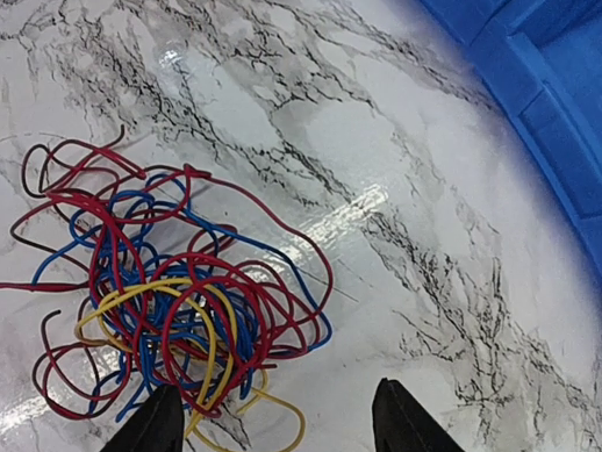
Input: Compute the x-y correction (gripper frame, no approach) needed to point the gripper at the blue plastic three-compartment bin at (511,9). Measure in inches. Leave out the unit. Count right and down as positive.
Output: (+4.3, -4.0)
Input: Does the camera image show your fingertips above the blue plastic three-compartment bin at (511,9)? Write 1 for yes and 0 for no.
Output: 0
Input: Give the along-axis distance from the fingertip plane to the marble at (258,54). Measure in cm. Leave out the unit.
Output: 16.2
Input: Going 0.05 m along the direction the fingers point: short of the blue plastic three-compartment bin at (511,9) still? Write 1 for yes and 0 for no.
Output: 1
